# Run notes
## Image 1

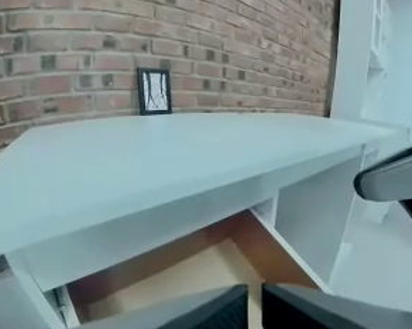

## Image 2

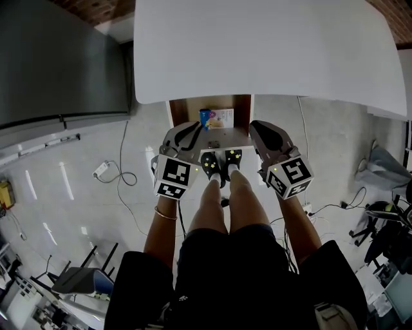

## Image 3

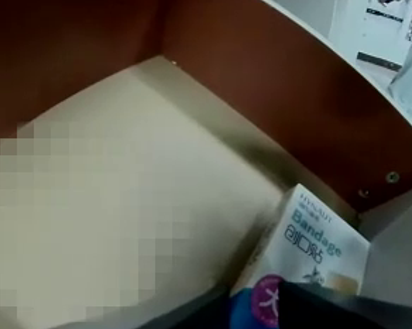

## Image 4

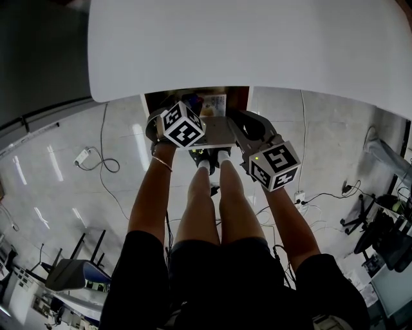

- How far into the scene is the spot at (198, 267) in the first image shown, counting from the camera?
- About 34.9 centimetres
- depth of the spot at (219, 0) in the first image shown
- About 76.5 centimetres
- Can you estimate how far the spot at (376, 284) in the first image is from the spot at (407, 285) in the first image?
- About 22.4 centimetres
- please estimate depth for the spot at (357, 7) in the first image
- About 111.4 centimetres
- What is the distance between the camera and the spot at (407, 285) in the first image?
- About 75.6 centimetres
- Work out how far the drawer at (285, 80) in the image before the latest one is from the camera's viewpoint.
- About 16.2 centimetres
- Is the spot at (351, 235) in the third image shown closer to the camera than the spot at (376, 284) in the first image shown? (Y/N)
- Y
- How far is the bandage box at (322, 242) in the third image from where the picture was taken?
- About 13.5 centimetres
